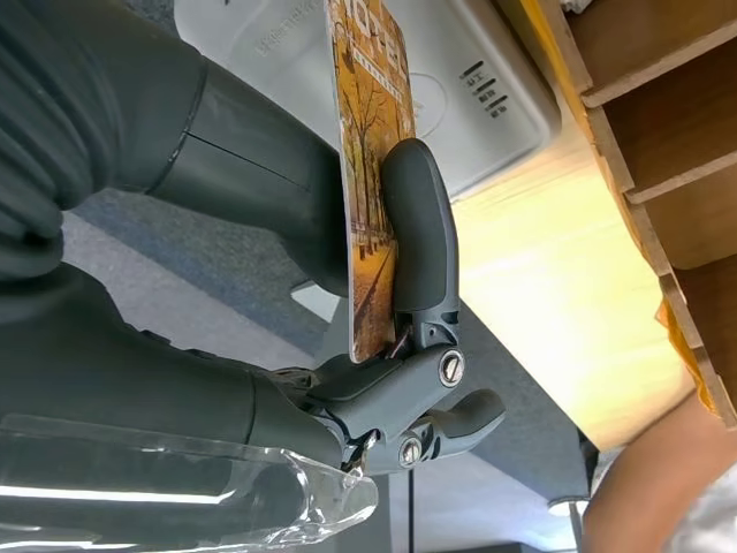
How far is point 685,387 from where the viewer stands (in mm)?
433

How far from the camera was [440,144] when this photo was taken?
7.62 inches

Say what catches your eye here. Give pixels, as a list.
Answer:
- white card reader (460,93)

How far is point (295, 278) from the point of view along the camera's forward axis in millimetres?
1776

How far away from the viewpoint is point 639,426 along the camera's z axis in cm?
49.5

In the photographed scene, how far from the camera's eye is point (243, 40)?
0.17 m
